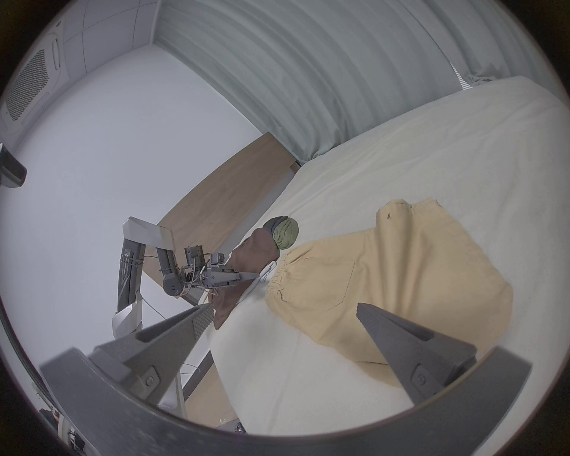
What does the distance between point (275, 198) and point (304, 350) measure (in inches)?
45.71

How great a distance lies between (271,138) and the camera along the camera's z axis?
4.345ft

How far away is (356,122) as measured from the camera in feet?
3.00

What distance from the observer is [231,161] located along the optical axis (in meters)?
1.10

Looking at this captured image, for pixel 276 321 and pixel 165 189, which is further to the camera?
pixel 165 189

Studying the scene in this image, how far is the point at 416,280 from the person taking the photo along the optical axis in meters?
0.18

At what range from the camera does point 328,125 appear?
1.02 meters

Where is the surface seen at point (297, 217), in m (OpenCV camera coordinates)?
(0.055, -0.048, 0.664)

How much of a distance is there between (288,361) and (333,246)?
257 mm

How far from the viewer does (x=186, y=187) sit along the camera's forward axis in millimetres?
950

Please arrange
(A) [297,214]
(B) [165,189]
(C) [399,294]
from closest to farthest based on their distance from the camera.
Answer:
(C) [399,294] < (A) [297,214] < (B) [165,189]

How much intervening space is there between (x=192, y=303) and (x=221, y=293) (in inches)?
19.98

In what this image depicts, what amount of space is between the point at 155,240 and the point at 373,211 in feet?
1.93

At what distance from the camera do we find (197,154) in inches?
39.87

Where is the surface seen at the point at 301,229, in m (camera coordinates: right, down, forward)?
(0.063, 0.005, 0.568)

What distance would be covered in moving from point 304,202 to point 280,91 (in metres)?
1.01

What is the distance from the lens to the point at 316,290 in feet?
0.94

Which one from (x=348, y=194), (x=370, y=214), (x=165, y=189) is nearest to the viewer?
(x=370, y=214)

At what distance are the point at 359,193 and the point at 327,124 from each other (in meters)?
0.89

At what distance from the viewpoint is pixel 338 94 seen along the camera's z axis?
823mm

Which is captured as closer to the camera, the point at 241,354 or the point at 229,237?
the point at 241,354

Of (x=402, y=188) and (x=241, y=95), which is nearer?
(x=402, y=188)

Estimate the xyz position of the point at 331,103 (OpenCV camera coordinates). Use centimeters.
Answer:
(34.0, -90.8, 89.8)
